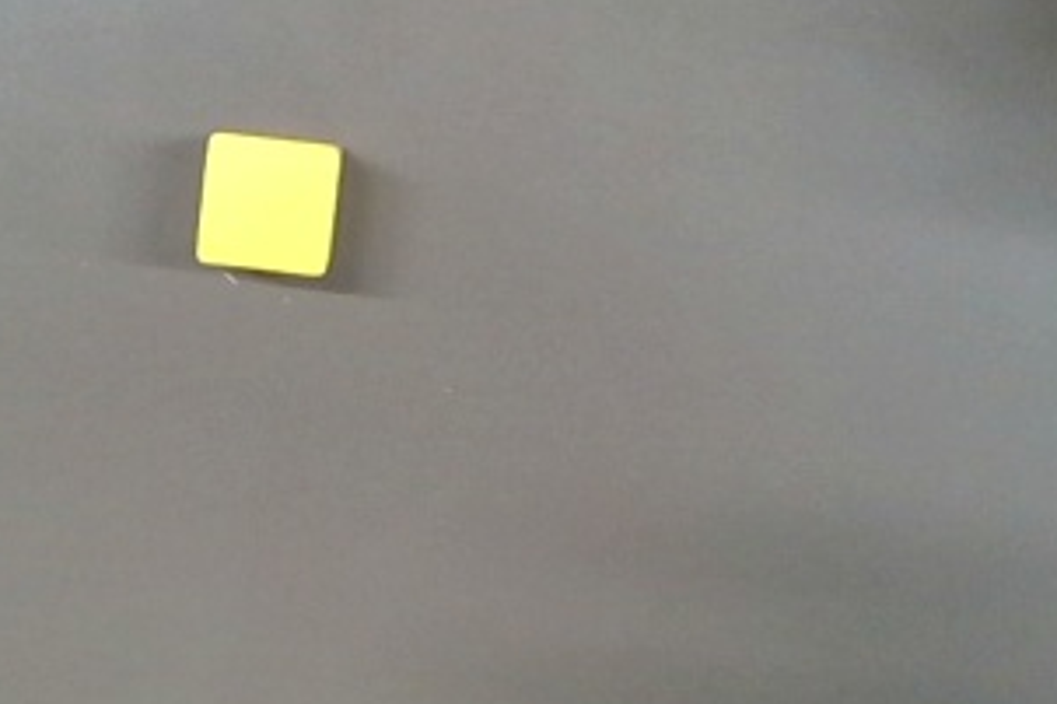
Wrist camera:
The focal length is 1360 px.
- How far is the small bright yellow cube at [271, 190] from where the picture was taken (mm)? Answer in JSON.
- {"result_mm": 514}
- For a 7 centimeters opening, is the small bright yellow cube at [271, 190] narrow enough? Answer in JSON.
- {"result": true}
